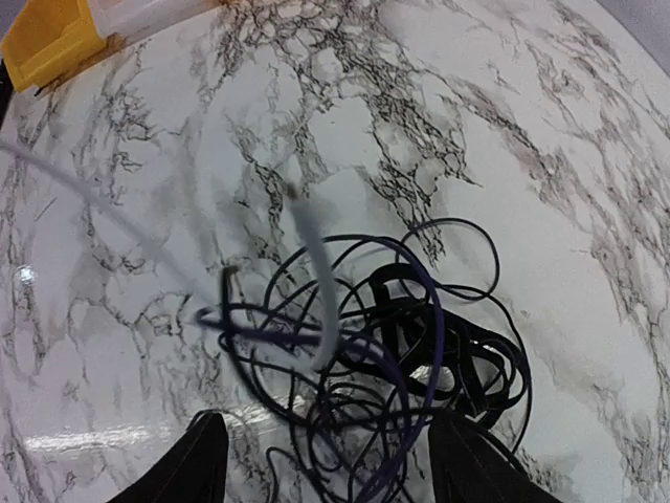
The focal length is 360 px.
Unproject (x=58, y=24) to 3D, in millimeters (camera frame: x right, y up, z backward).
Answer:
(-370, 309, -334)

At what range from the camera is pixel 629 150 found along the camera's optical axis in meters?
0.192

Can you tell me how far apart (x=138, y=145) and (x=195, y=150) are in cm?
5.4

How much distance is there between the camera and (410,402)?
0.519 ft

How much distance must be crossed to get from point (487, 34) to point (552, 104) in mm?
84

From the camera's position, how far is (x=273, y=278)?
0.190 metres

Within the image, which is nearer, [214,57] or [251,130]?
[251,130]

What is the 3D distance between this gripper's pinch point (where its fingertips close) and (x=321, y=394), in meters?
0.076

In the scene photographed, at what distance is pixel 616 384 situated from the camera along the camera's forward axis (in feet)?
0.478

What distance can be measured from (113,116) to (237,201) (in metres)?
0.159

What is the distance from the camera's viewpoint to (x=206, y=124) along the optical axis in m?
0.235

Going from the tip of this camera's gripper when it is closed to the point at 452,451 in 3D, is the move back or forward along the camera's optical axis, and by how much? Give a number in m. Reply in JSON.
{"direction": "back", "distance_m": 0.018}

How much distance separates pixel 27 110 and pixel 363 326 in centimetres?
42.7

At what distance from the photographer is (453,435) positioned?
7.7 cm

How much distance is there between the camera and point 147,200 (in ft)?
0.719

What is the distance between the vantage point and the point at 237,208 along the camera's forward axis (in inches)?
8.20

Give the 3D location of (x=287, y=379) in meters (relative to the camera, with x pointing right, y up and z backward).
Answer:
(-0.019, -0.065, -0.171)

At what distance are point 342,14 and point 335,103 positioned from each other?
11.0 centimetres

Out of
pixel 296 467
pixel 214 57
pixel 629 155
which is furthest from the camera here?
pixel 214 57

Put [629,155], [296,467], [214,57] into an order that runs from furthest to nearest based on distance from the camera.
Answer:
[214,57], [629,155], [296,467]

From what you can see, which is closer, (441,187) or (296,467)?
(296,467)

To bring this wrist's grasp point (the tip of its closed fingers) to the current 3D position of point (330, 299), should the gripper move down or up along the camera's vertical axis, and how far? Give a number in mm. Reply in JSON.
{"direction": "up", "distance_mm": 26}

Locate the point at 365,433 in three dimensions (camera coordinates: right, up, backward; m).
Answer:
(0.019, -0.089, -0.158)

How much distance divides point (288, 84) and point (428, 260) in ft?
0.516

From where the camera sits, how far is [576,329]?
0.525 ft

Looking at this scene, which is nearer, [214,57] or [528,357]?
[528,357]

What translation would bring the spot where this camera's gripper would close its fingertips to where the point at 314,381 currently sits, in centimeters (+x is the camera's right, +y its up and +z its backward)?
(-0.7, -1.3, -7.6)
